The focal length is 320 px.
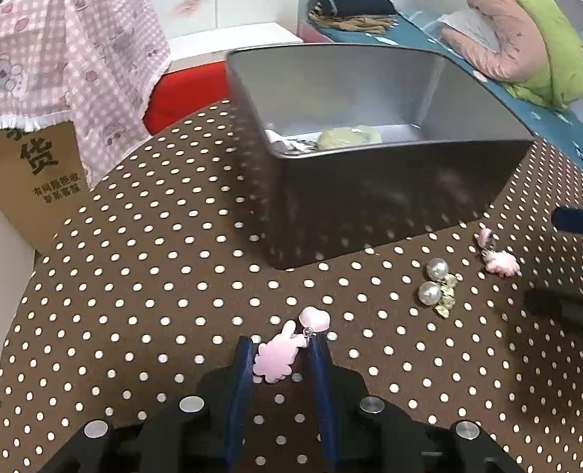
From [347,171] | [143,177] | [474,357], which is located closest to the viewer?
[347,171]

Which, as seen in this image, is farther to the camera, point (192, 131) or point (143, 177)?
point (192, 131)

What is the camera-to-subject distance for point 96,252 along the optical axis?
151 millimetres

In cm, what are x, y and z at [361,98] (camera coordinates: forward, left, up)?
(19.4, -4.6, 9.2)

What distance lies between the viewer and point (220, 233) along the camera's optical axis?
0.162 m

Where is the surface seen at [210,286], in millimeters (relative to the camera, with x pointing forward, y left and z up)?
(144, 38, -23)

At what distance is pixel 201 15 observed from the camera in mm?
1109

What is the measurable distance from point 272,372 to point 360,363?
38 millimetres

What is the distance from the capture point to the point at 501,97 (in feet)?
3.187

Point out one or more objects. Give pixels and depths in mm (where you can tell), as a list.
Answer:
- dark metal tin (384, 198): 129 mm
- pink rabbit earring (278, 354): 124 mm
- cardboard box (26, 177): 633 mm
- pink checked cloth (40, 44)

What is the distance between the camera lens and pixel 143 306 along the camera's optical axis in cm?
13.6

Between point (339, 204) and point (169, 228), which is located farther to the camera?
point (169, 228)

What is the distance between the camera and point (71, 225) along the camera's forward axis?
160 millimetres

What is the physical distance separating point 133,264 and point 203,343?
2.25 inches

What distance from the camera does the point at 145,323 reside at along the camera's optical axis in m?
0.131

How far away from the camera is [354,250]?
0.519 feet

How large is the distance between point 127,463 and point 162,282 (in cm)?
9.5

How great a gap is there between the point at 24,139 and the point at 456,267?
88.8cm
